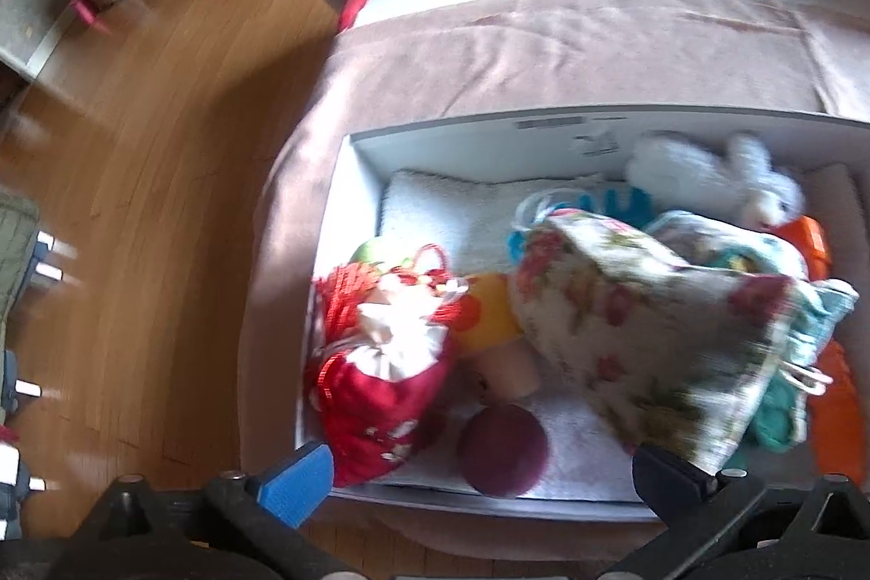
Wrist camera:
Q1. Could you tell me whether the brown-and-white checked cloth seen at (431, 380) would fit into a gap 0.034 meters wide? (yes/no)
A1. brown-and-white checked cloth not found

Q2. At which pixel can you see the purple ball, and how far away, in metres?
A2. (503, 450), 0.22 meters

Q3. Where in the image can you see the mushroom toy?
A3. (496, 330)

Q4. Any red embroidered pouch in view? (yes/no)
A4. yes

